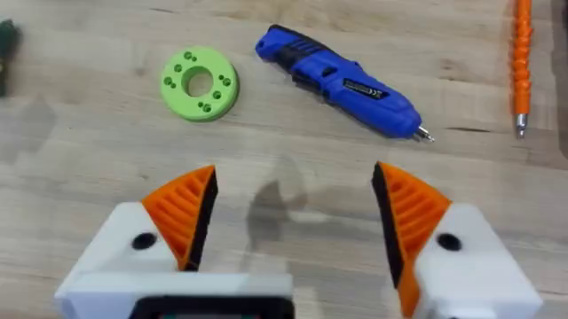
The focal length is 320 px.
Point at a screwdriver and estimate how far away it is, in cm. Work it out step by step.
Position in the image: (341, 80)
Endpoints: (264, 34), (433, 138)
Size in the image = sqrt((433 - 264)^2 + (138 - 34)^2) = 198 px
Physical size ≈ 23.1 cm
Distance from the camera = focal length * physical size / size in the image = 320 * 23.1 / 198 = 37.3 cm
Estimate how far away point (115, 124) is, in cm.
39.5
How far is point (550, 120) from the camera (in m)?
0.385
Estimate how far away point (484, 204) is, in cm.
37.4
